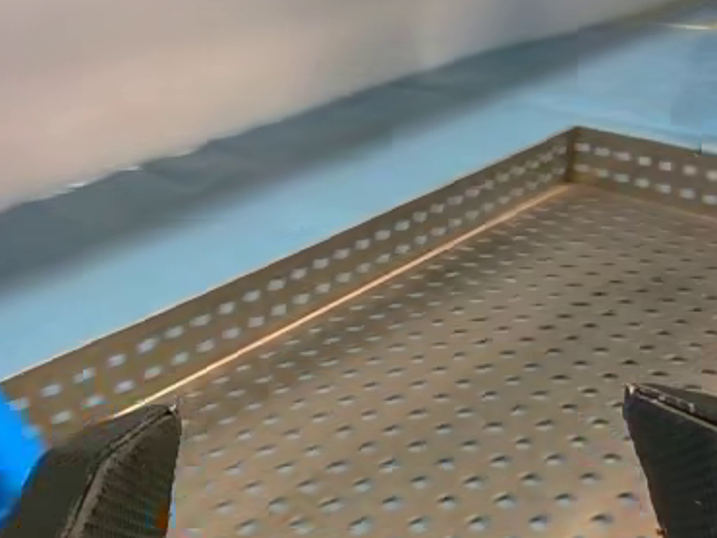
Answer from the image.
Quick one: depth of the spot at pixel 472,88 in centimeters? No need to be exact. Format: JSON -> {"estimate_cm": 75}
The spot at pixel 331,508 closer than the spot at pixel 627,45? Format: JSON -> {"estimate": true}
Which of these two is further from the camera: the spot at pixel 213,418, the spot at pixel 43,496? Format: JSON -> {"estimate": "spot at pixel 213,418"}
From the camera, how far is the spot at pixel 588,254 in centimeters? No need to be exact. Format: JSON -> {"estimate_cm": 42}
distance camera the spot at pixel 339,318
Answer in centimeters. No need to be exact. Format: JSON -> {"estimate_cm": 38}
Please compute the straight-line distance between the spot at pixel 213,418 and the spot at pixel 43,496. Answer in centimeters. No need to be exact. Format: JSON -> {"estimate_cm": 25}
